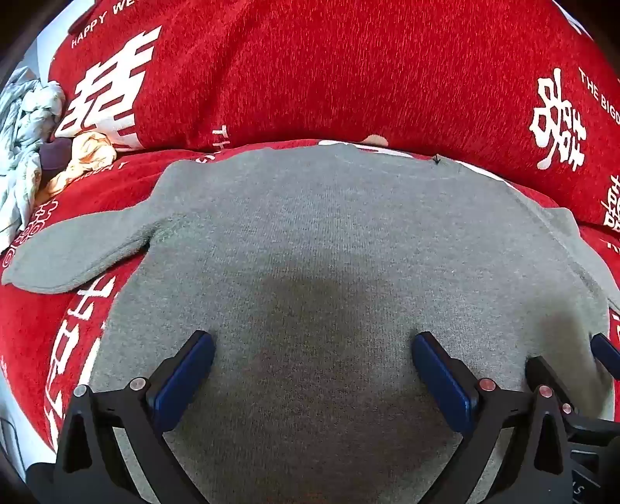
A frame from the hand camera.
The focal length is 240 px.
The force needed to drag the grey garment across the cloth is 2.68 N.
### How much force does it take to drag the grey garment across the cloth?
It takes 2.68 N to drag it across the cloth.

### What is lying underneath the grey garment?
A red cloth with white writing

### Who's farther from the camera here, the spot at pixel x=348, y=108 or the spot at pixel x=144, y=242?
The spot at pixel x=348, y=108.

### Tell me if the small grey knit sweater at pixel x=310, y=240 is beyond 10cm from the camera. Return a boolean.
True

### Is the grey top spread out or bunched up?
It is spread out flat.

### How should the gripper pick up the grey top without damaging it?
Pinch the fabric gently, then lift slowly.

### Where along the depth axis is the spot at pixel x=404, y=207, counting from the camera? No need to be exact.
19cm.

